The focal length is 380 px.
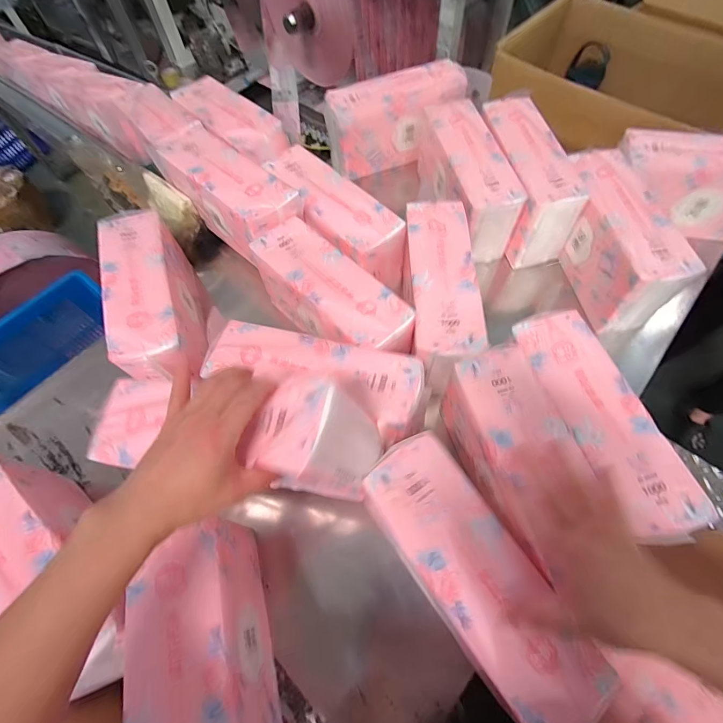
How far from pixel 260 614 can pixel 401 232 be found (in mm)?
520

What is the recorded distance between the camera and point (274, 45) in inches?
68.21

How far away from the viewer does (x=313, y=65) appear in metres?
1.70

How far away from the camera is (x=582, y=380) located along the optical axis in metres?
0.42

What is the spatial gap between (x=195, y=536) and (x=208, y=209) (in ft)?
1.63

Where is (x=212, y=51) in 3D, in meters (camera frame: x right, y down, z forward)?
(-0.836, -1.744, 2.168)

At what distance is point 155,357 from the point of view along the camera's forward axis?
477mm

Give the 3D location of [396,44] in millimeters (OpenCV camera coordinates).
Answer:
(128, -1131, 1369)

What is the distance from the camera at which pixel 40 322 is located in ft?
4.09

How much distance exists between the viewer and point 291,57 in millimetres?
1728

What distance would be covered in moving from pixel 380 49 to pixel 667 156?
4.144 feet

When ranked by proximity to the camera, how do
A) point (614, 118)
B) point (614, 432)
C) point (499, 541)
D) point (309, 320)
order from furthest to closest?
1. point (614, 118)
2. point (309, 320)
3. point (614, 432)
4. point (499, 541)

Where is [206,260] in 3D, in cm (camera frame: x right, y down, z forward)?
(-29.2, -19.1, 72.4)

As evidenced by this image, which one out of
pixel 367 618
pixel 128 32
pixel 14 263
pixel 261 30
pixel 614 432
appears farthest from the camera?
pixel 128 32

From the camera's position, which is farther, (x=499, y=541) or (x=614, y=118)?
(x=614, y=118)

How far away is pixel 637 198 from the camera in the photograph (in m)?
0.54

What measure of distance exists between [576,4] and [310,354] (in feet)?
3.63

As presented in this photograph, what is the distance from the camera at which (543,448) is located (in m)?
0.35

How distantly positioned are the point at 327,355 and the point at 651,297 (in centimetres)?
44.1

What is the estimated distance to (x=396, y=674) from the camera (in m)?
0.41

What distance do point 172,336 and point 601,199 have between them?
24.55 inches

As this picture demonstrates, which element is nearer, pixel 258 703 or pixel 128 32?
pixel 258 703

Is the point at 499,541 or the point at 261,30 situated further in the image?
the point at 261,30
